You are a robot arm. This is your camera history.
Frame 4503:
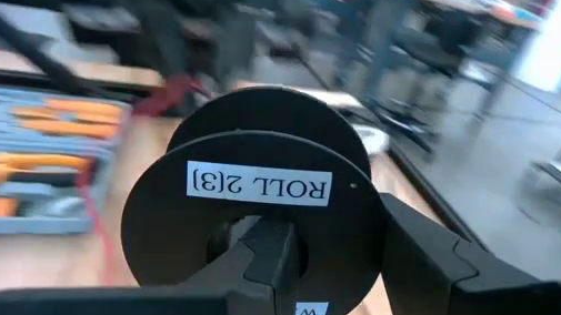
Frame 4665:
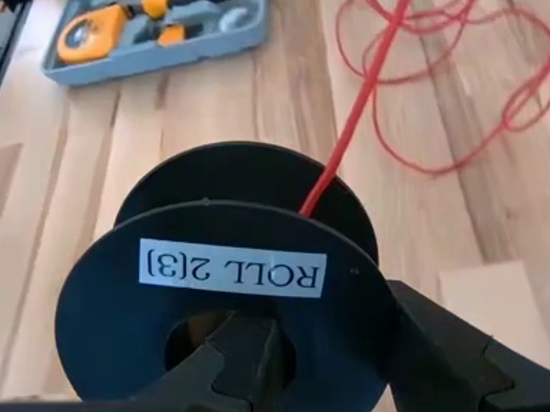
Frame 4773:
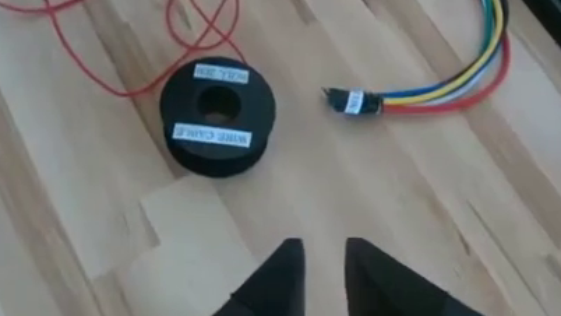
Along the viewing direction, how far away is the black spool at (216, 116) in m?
around 0.283 meters
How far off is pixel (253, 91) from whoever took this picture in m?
around 0.280 meters
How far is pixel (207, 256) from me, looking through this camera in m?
around 0.270 meters
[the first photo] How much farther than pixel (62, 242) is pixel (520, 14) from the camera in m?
around 2.277 meters
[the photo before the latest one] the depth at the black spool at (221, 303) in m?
around 0.087 meters
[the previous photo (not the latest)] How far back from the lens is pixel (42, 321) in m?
around 0.307 meters
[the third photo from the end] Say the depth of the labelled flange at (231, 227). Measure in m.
around 0.094 meters
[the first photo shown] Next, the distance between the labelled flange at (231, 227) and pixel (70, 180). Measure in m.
around 0.378 meters
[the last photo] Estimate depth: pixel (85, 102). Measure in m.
around 0.294 meters
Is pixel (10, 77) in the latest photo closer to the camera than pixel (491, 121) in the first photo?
yes
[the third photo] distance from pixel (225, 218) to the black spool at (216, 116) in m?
around 0.063 meters
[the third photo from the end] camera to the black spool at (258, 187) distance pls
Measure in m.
around 0.087 meters
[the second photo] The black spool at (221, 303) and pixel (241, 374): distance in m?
around 0.025 meters
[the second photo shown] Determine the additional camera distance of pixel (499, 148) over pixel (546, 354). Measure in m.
around 0.065 meters
